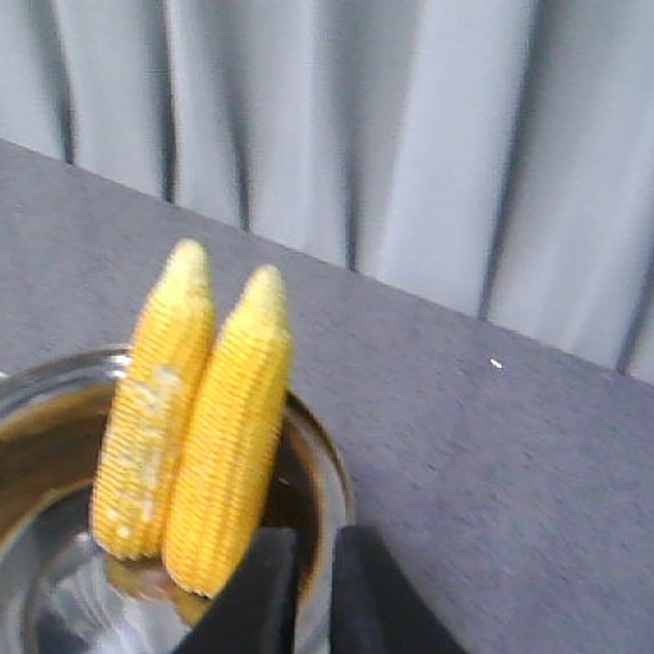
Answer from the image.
Is the pointing axis of your fingers within 0.05 m of the plain yellow cob at (x=229, y=448)? (yes/no)
Answer: no
What depth would a depth sensor at the camera report for the plain yellow cob at (x=229, y=448) (m)? Leave out the unit.
Answer: 0.439
